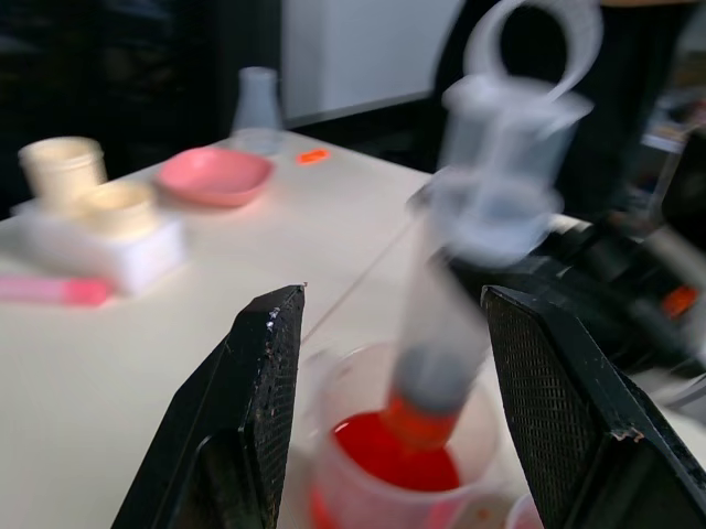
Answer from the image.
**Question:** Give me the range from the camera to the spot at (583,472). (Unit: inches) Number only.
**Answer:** 2.4

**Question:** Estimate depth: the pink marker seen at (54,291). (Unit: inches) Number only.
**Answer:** 15.6

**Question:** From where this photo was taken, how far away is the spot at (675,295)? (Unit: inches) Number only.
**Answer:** 5.7

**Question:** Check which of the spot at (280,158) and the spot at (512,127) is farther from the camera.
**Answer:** spot at (280,158)

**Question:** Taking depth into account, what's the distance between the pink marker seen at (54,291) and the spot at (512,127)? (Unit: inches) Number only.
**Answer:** 16.8

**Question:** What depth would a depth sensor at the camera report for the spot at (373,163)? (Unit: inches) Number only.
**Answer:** 30.1

